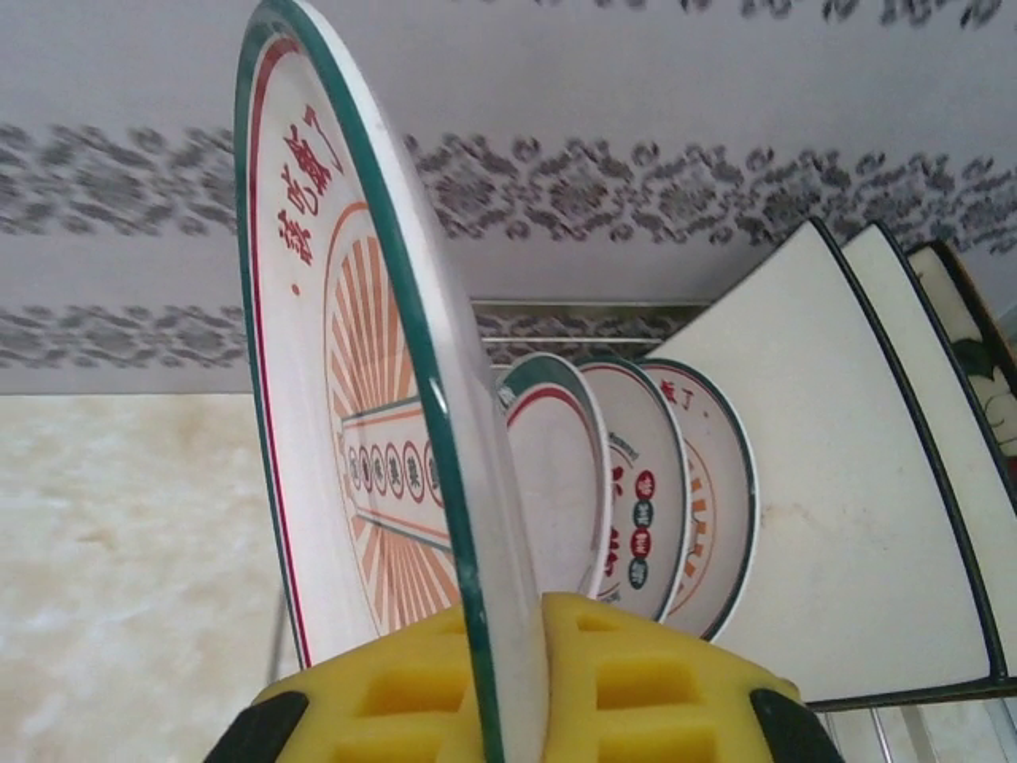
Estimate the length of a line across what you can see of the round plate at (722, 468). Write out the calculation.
Actual span: about 13.3 cm
Edges: (692, 369), (719, 628)
Span in the image = sqrt((719 - 692)^2 + (628 - 369)^2) = 260 px
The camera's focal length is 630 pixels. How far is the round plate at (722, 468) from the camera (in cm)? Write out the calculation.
Depth = focal length * actual span / span in the image = 630 * 13.3 / 260 = 32.2 cm
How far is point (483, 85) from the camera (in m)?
0.272
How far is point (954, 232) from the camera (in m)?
0.368
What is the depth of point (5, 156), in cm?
29.1
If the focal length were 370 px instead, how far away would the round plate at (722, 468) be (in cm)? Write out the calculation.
Depth = focal length * actual span / span in the image = 370 * 13.3 / 260 = 18.9 cm
